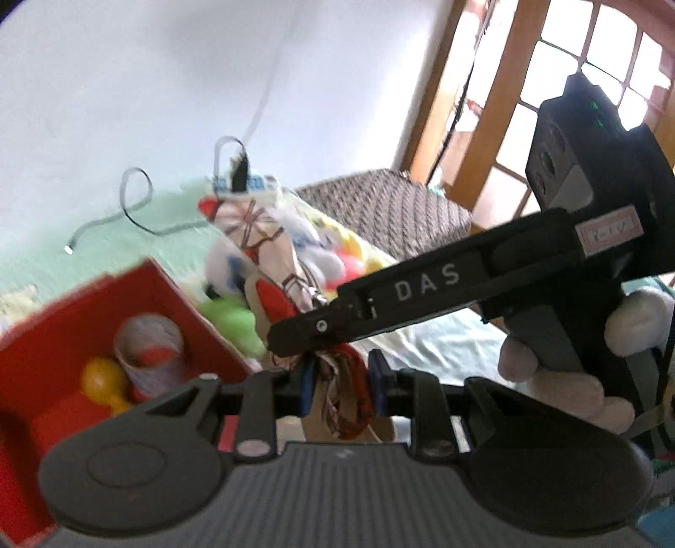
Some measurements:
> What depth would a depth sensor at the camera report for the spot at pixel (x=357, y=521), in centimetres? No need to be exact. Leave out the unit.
4
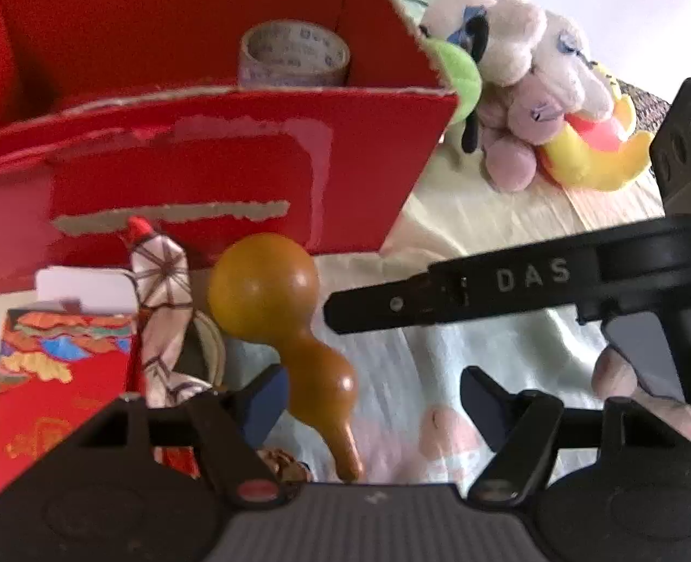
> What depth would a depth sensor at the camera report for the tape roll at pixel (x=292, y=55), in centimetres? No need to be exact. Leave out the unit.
30
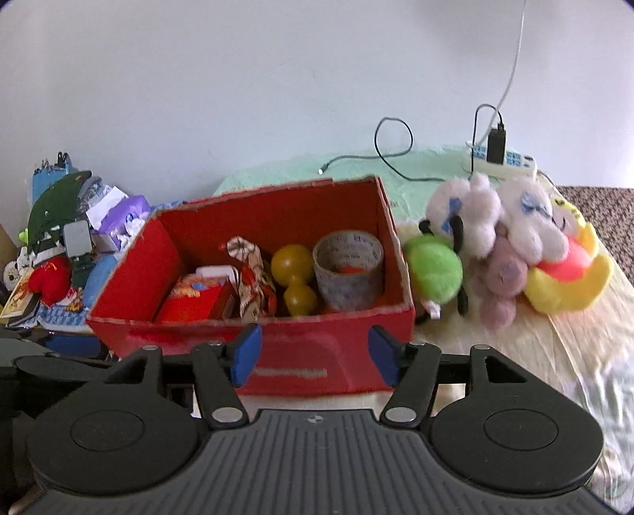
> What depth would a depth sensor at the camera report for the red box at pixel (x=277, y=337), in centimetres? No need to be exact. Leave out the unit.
21
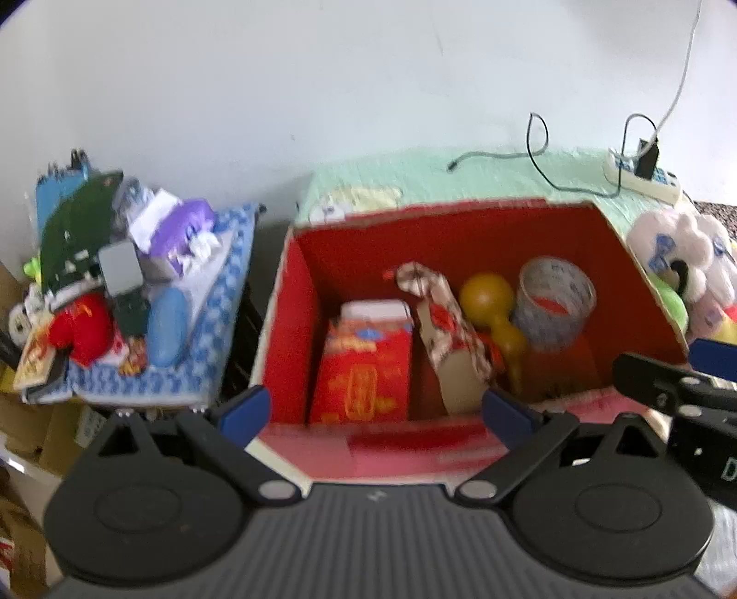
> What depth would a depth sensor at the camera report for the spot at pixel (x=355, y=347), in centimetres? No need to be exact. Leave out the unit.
31
